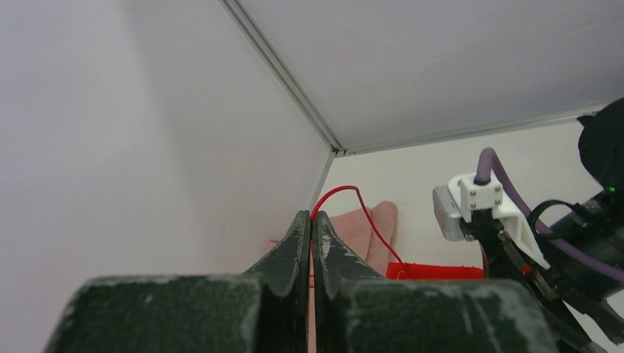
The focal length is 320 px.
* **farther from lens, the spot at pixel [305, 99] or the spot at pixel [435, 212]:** the spot at pixel [305, 99]
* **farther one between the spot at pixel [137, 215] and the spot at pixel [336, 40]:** the spot at pixel [336, 40]
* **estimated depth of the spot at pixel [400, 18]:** 63 centimetres
